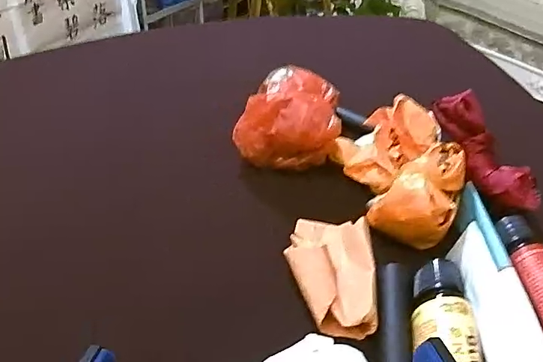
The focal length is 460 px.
**Drawing a vertical line through the white roll, how many of the red bag ball and the white roll lie strictly to its left in the picture: none or one?**
one

**If the yellow-labelled bottle at (446, 321) were slid sideways to the nearer side edge of the photo, which edge would it reach, right or left?**
right

**Assuming the lens faces north, is the yellow-labelled bottle at (446, 321) west or east of the red bag ball?**
east

**Is the white roll neither right of the centre nor in the exact middle of the photo?**
no

**Advising a photographer using on-camera flash on two matching objects: which risks being underexposed, the red bag ball or the yellow-labelled bottle at (446, 321)?**
the red bag ball

